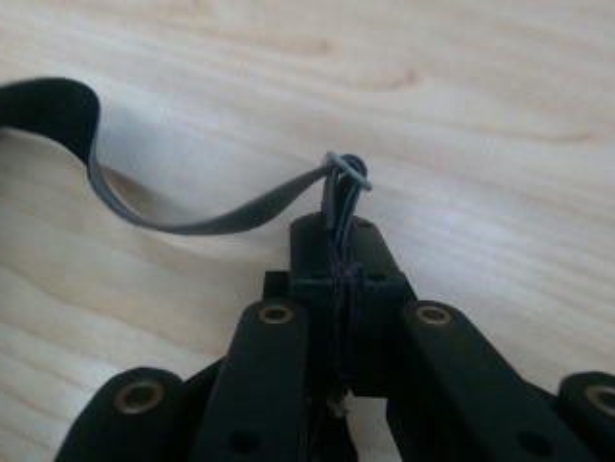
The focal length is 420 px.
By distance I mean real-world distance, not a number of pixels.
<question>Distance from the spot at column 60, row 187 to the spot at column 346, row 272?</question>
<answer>The straight-line distance between the spot at column 346, row 272 and the spot at column 60, row 187 is 9.9 cm.</answer>
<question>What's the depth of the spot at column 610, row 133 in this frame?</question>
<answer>The z-distance from the camera to the spot at column 610, row 133 is 15.4 cm.</answer>
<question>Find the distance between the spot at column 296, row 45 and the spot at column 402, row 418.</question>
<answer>As the crow flies, the spot at column 296, row 45 to the spot at column 402, row 418 is 12.8 cm.</answer>
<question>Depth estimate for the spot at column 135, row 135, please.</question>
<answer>The spot at column 135, row 135 appears at a camera distance of 13.6 cm.</answer>
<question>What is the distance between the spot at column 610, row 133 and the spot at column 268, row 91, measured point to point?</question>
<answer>The Euclidean distance from the spot at column 610, row 133 to the spot at column 268, row 91 measures 12.3 cm.</answer>
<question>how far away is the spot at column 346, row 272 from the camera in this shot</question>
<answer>The camera is separated from the spot at column 346, row 272 by 8.5 cm.</answer>
